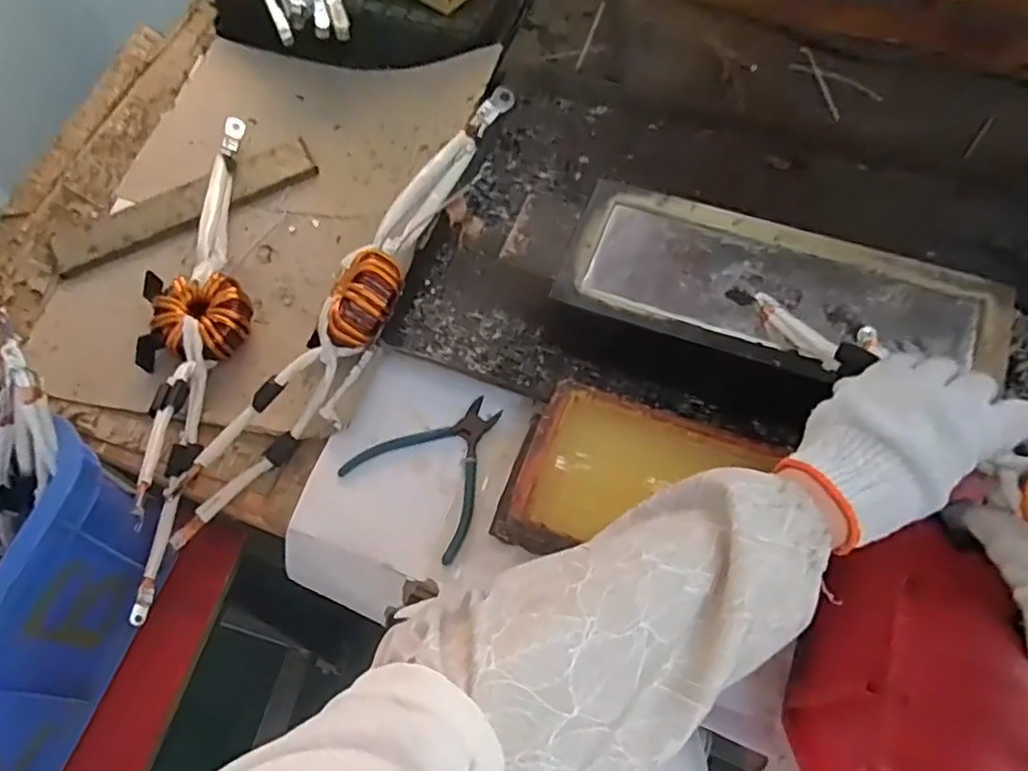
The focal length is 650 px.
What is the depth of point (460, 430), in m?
0.568
